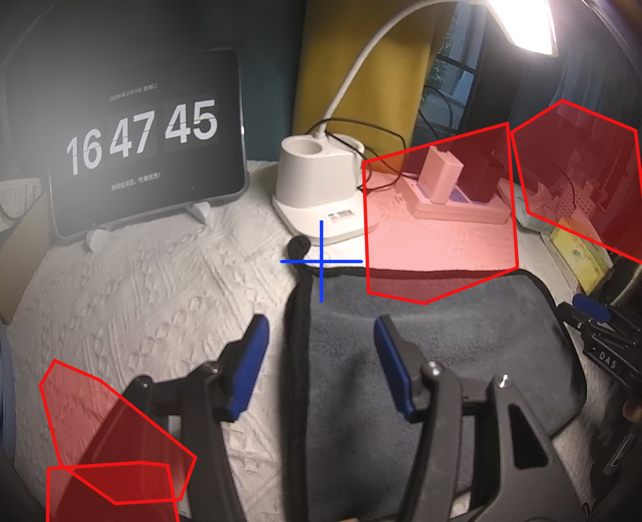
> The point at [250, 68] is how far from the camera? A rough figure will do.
215 mm
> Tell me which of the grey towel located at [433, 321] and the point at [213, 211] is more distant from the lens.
the point at [213, 211]
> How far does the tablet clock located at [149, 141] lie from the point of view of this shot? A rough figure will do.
189 mm
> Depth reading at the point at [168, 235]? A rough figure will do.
213 mm
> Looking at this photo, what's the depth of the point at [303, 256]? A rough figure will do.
208 mm
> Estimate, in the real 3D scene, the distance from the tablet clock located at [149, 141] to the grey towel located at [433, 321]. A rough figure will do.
313 mm
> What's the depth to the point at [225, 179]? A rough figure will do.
238 mm
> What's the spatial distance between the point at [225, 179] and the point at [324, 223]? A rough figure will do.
116 mm
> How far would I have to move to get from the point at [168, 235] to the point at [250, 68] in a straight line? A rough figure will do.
211 mm
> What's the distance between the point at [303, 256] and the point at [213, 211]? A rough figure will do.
117 mm
